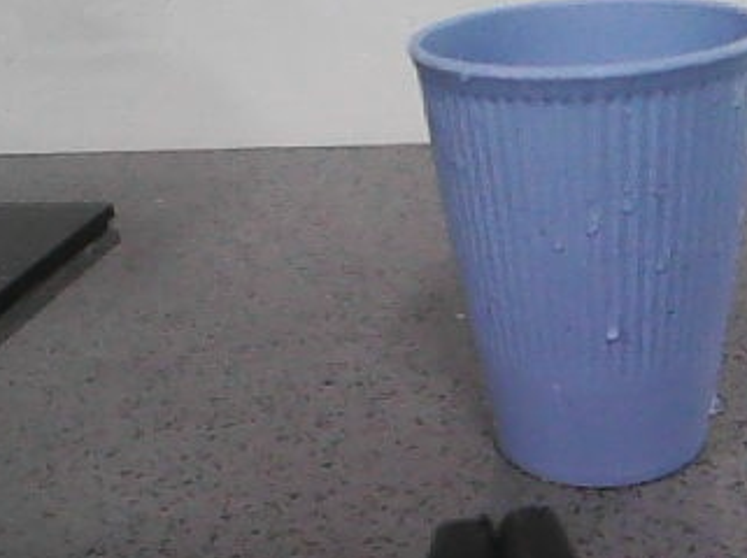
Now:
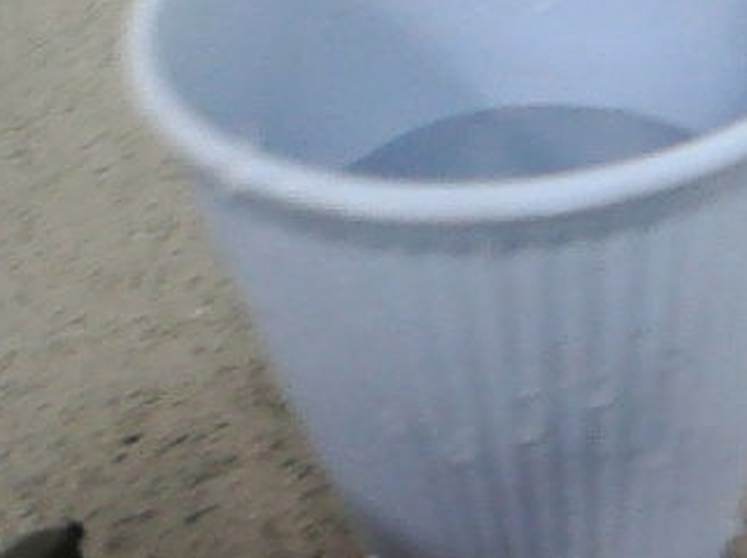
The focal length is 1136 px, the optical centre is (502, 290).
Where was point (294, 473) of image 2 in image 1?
[434, 398]
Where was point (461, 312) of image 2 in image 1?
[566, 139]
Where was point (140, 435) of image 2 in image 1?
[334, 381]
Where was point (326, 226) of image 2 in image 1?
[511, 92]
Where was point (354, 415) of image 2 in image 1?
[505, 225]
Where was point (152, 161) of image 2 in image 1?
[336, 264]
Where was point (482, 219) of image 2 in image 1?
[580, 81]
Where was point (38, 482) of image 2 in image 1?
[268, 399]
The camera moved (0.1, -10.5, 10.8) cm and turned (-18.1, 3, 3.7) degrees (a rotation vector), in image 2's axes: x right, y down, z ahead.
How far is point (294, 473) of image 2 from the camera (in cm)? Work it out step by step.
Match in image 1: (434, 398)
Lens distortion: small
With the camera's turn undone = (434, 398) rotated by (18.1, -3, -3.7) degrees = (367, 41)
Parallax in y = 41 - 473 = -432 px
Pixels from centre = 41 - 290 = -249 px
Depth = (focal length * move down - pixels from centre * move ahead) / parallax = (1136 * (-10.5) - (-249) * 10.8) / (-432) = (-11928 - (-2689.2)) / (-432) = -9238.8 / (-432) = 21.4 cm
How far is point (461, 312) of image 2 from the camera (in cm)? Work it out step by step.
Match in image 1: (566, 139)
Lens distortion: small
With the camera's turn undone = (566, 139) rotated by (18.1, -3, -3.7) degrees = (486, -258)
Parallax in y = -258 - 312 = -570 px
Pixels from centre = -258 - 290 = -548 px
Depth = (focal length * move down - pixels from centre * move ahead) / parallax = (1136 * (-10.5) - (-548) * 10.8) / (-570) = (-11928 - (-5918.4)) / (-570) = -6009.6 / (-570) = 10.5 cm
